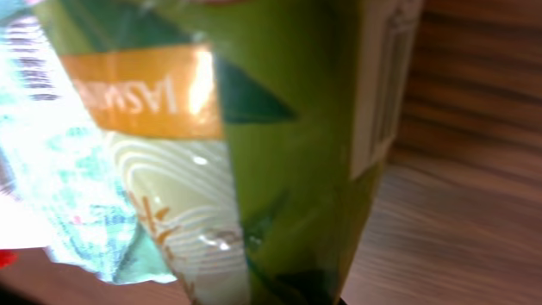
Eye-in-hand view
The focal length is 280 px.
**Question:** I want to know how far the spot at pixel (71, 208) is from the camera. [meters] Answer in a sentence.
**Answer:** The range from the camera to the spot at pixel (71, 208) is 0.108 meters.

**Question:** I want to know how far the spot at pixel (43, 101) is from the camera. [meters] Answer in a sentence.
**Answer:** The range from the camera to the spot at pixel (43, 101) is 0.088 meters.

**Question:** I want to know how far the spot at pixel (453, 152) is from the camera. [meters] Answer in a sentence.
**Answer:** The range from the camera to the spot at pixel (453, 152) is 0.085 meters.

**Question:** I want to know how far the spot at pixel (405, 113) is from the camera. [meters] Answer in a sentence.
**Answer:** The range from the camera to the spot at pixel (405, 113) is 0.083 meters.

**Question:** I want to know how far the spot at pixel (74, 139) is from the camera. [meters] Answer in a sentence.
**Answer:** The range from the camera to the spot at pixel (74, 139) is 0.094 meters.

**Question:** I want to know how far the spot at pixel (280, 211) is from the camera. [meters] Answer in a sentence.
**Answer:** The range from the camera to the spot at pixel (280, 211) is 0.059 meters.

